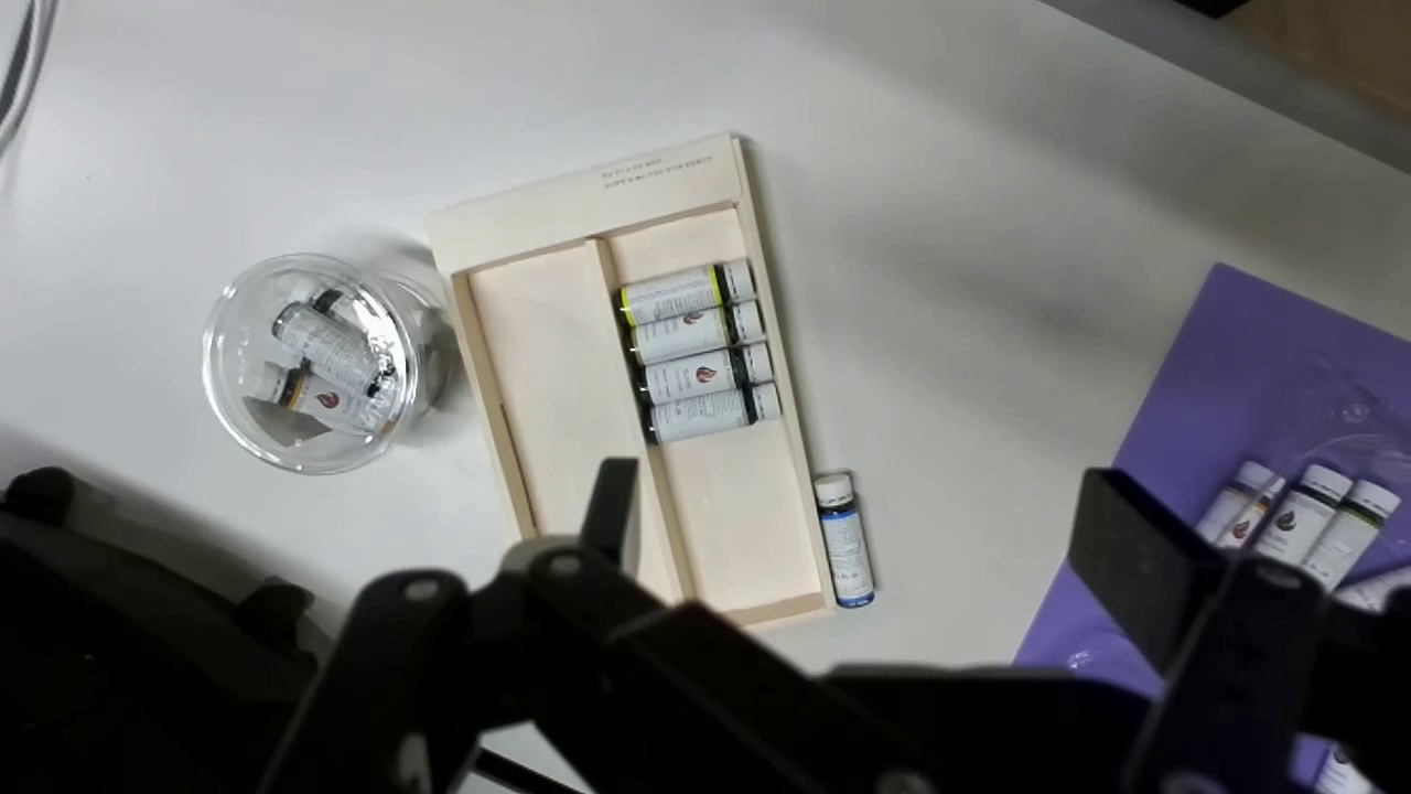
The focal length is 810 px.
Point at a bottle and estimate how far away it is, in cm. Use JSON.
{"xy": [844, 542], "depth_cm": 50.2}
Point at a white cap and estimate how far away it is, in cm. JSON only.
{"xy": [835, 483], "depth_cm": 49.6}
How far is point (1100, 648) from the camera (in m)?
0.507
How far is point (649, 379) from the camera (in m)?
0.474
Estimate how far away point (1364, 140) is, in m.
0.458
